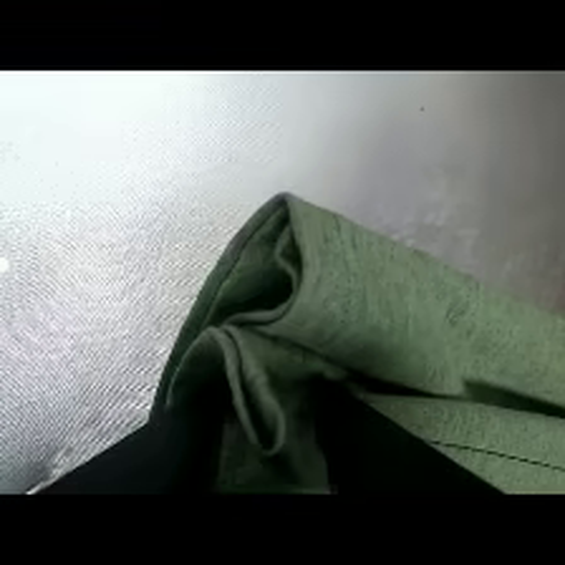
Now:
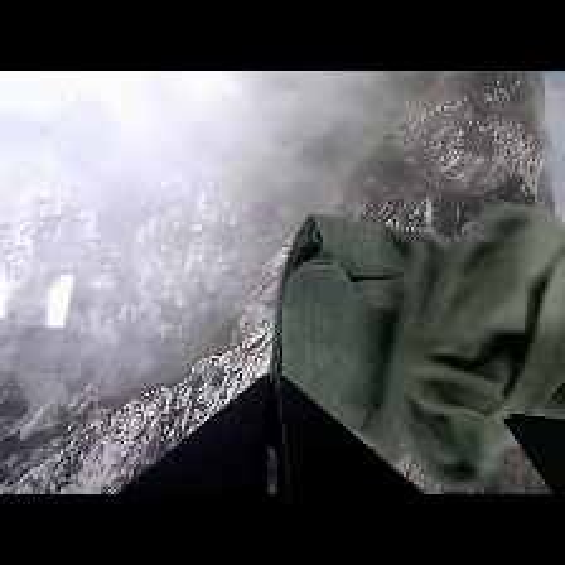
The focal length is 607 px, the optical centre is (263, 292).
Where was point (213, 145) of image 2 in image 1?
out of view
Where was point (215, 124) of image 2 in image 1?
out of view
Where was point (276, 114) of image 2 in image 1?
out of view
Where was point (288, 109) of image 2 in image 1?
out of view
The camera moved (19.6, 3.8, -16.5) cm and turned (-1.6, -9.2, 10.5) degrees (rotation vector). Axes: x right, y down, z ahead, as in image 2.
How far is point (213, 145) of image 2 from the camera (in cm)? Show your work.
Match in image 1: out of view, so can't triangulate
Depth by eye ≈ 37.5 cm
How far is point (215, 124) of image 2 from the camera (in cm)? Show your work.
Match in image 1: out of view, so can't triangulate
Depth by eye ≈ 37.3 cm
